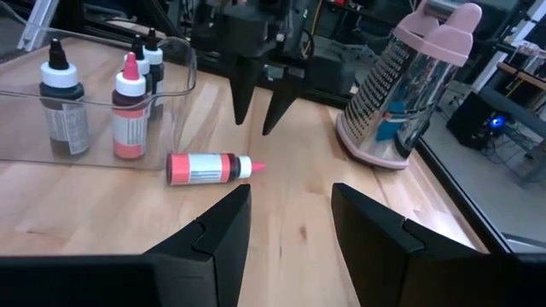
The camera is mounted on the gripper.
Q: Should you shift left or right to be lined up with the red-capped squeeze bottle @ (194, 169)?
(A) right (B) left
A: B
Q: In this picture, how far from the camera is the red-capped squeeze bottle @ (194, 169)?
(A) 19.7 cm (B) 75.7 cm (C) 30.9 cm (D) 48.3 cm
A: C
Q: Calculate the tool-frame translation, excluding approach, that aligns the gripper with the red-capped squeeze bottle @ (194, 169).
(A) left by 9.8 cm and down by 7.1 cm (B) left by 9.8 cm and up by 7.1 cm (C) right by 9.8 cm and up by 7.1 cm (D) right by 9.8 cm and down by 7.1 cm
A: A
